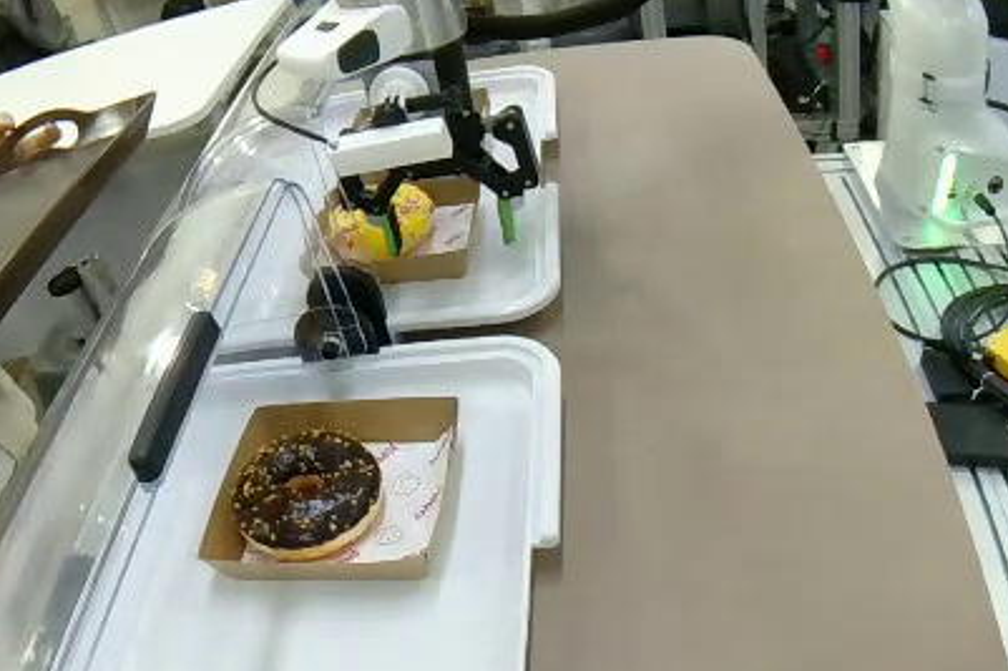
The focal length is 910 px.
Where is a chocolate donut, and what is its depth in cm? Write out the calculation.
Position in the image: (307, 496)
Edges: (232, 495), (380, 495)
Apparent size = 380 - 232 = 148 px
True size: about 9.3 cm
Depth = focal length * true size / apparent size = 910 * 9.3 / 148 = 57.2 cm
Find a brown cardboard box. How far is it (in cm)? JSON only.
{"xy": [403, 420], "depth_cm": 58.4}
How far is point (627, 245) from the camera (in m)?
0.704
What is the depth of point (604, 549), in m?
0.507
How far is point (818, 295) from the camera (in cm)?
61.6
